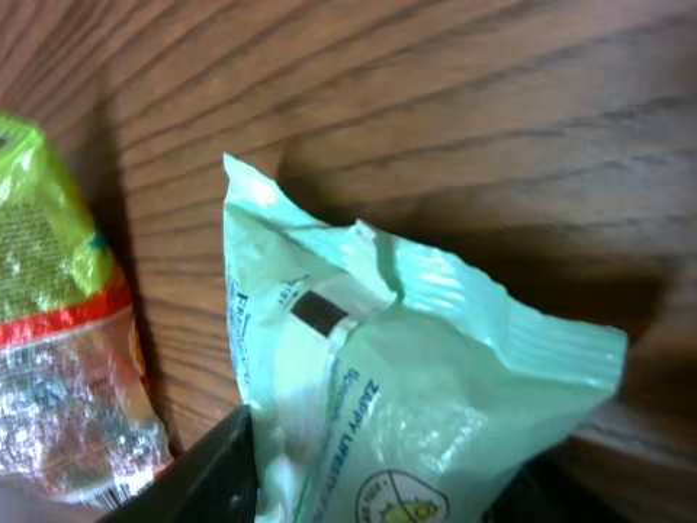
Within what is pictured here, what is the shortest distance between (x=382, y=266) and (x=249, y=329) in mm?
28

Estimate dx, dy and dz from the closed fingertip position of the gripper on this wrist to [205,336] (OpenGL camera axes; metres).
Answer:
(-0.050, 0.010, -0.061)

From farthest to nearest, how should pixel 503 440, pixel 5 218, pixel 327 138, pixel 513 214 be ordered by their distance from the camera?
pixel 5 218 > pixel 327 138 > pixel 513 214 > pixel 503 440

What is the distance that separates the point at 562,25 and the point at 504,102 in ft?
0.046

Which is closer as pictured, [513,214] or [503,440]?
[503,440]

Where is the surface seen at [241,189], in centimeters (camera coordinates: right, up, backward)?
(-2.3, 1.5, -10.2)

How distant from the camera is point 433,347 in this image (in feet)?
0.228

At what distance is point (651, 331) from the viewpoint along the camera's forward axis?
0.073m

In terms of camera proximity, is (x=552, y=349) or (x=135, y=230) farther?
(x=135, y=230)

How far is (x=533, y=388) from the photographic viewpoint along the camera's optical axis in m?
0.064

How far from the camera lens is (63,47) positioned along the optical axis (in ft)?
0.550

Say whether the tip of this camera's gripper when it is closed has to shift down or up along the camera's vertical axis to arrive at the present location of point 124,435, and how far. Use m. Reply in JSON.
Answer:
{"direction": "down", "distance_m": 0.033}

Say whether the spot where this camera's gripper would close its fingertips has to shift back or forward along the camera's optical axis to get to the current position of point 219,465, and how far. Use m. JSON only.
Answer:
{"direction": "back", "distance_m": 0.022}

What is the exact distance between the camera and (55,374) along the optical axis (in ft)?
0.559

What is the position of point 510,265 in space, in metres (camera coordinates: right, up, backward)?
(0.030, -0.001, -0.085)

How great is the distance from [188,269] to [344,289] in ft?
0.290

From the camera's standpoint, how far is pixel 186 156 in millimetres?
138

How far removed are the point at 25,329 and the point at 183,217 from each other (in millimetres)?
71

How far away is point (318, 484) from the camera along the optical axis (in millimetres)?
76

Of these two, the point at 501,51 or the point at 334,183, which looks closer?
the point at 501,51

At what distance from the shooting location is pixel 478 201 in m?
0.086

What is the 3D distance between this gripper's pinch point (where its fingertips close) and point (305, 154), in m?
0.062

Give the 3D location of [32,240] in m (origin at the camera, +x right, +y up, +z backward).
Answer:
(-0.103, 0.007, -0.156)

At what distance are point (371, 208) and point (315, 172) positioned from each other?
0.056 feet

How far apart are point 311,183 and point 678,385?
0.267 feet

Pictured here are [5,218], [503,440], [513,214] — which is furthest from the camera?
[5,218]

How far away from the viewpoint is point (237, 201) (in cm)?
10.3
